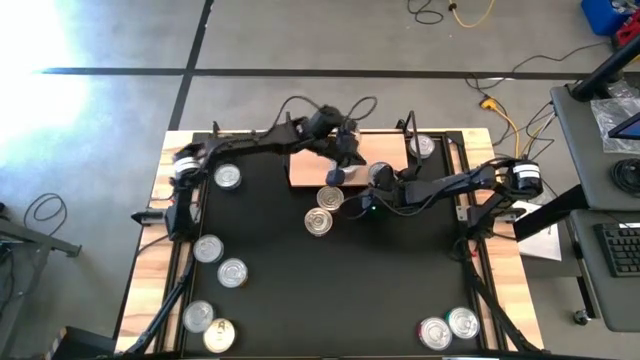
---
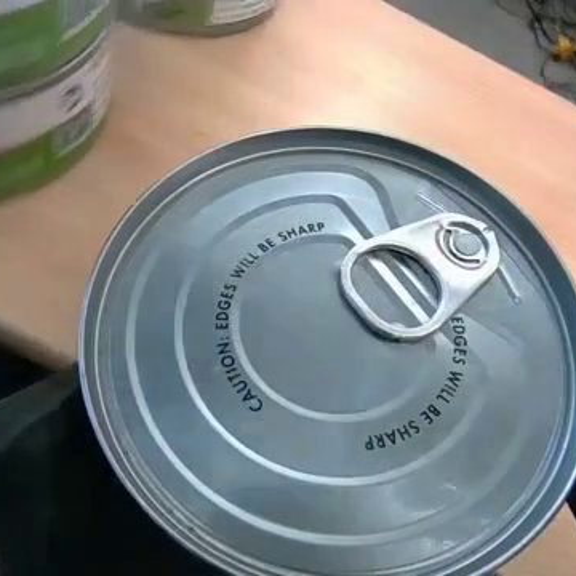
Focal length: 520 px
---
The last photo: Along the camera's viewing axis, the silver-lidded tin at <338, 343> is 3.4 in out.
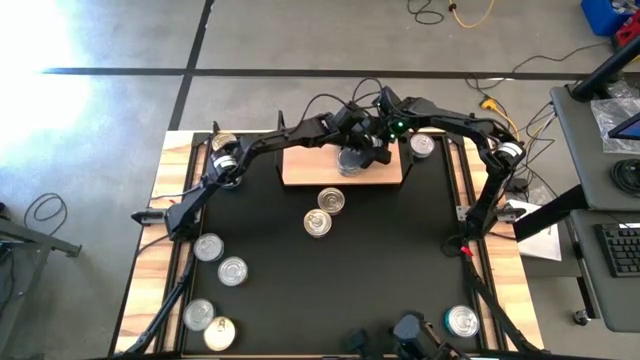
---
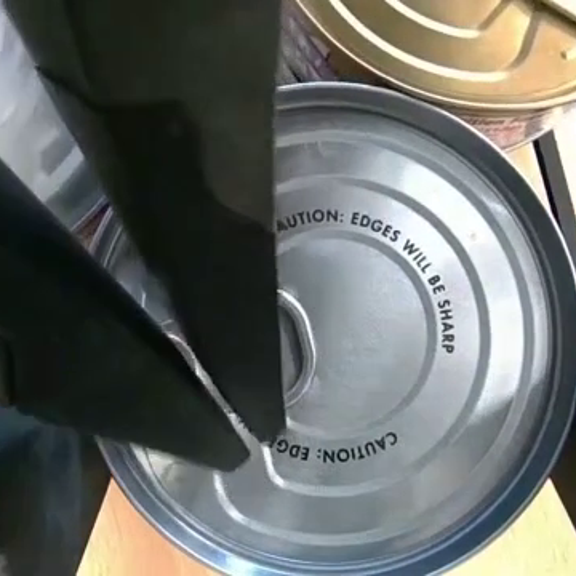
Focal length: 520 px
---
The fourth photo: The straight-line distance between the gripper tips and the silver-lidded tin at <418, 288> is 1.2 in.
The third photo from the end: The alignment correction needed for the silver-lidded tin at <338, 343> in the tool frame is 0.1 in left and 0.7 in up.
